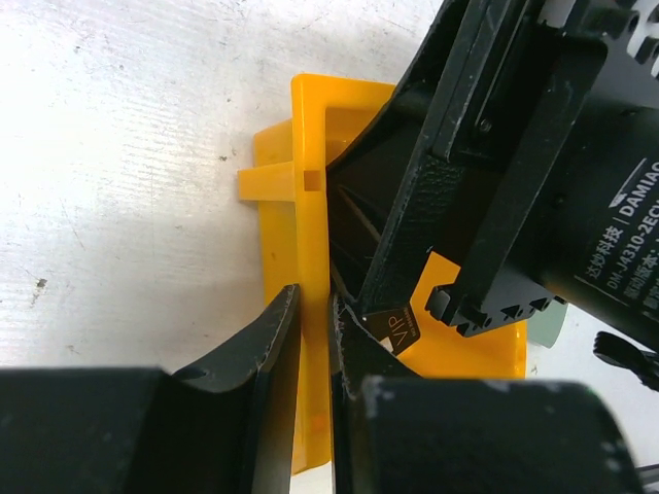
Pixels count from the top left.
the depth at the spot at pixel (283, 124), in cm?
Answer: ~17cm
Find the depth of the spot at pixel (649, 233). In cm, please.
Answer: ~9cm
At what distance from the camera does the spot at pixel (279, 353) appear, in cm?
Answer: ~9cm
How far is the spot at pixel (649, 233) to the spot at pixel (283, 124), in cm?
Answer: ~13cm
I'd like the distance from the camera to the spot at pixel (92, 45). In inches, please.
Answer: ~7in
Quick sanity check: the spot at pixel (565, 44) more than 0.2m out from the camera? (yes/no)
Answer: no
